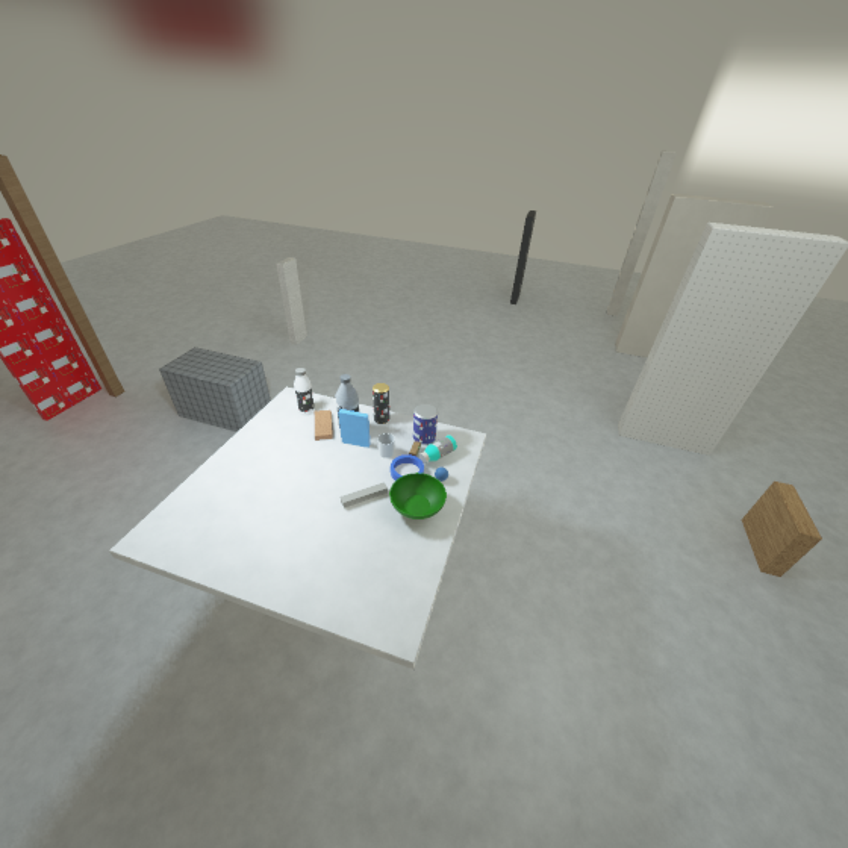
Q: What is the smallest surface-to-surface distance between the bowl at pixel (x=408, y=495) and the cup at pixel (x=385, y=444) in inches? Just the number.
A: 4.9
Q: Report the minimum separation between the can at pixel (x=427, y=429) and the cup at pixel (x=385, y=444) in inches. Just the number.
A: 3.0
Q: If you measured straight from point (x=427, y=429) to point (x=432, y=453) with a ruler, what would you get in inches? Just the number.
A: 3.4
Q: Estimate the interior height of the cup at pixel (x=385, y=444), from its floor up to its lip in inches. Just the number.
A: 2.2
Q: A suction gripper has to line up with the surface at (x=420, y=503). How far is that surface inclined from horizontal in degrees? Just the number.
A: 2
